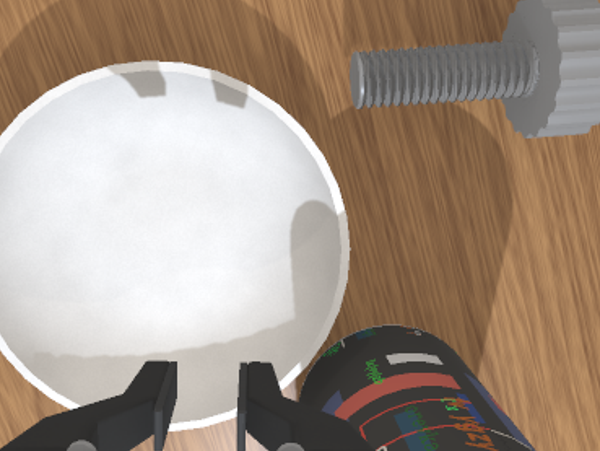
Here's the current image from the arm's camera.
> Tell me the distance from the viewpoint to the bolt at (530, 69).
Depth: 8.3 inches.
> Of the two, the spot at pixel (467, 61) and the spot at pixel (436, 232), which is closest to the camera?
The spot at pixel (467, 61) is the nearer one.
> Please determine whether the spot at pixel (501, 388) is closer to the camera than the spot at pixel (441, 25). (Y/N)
N
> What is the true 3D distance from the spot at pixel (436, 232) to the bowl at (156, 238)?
The distance is about 4.3 inches.
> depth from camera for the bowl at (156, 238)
I'd estimate 9.4 inches.
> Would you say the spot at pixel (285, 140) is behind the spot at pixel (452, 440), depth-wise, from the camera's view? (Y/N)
Y
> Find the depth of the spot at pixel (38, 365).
8.7 inches, roughly.
